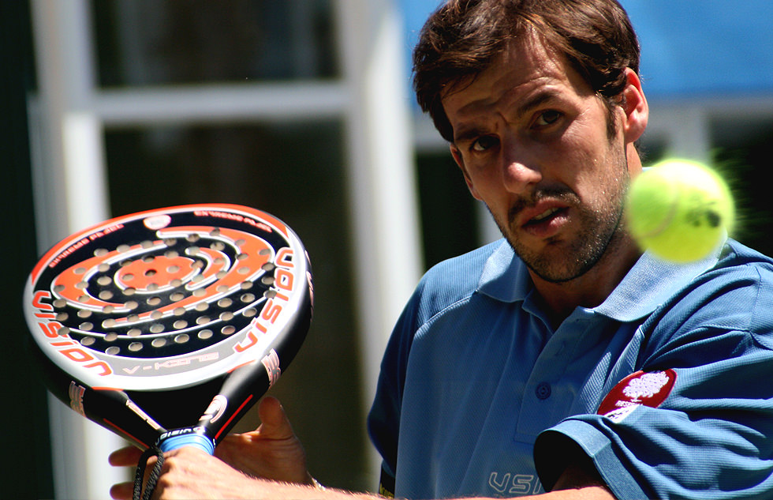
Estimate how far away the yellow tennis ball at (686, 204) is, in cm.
574.2
